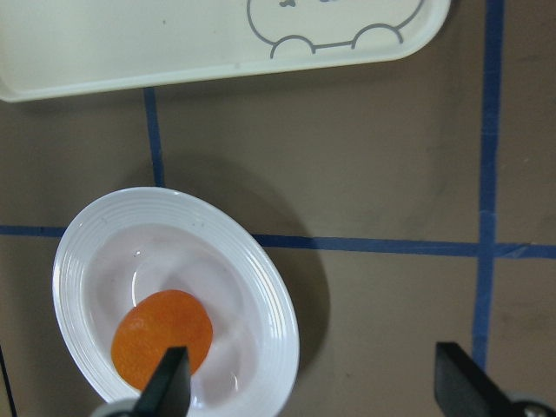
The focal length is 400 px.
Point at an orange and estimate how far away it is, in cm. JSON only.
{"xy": [170, 319], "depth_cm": 29.9}
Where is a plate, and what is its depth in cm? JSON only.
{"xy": [143, 241], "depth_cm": 33.2}
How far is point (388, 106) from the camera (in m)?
0.27
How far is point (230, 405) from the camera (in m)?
0.34
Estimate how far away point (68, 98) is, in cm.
34.2
